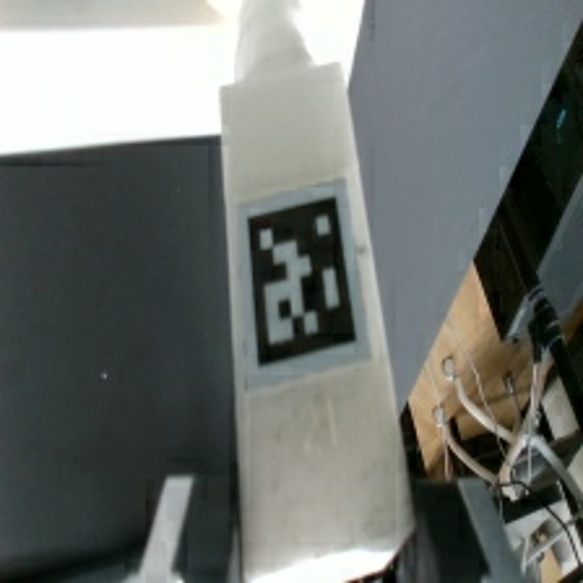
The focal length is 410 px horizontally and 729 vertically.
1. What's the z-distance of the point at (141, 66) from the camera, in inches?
Approx. 5.6 in.
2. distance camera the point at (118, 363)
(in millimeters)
Approx. 269 mm.
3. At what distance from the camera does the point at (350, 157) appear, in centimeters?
Approx. 9.7 cm.
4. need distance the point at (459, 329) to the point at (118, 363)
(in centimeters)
Approx. 203.8 cm.
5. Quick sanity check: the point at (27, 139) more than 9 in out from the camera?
No.
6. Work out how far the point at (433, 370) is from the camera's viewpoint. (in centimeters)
Approx. 217.3 cm.
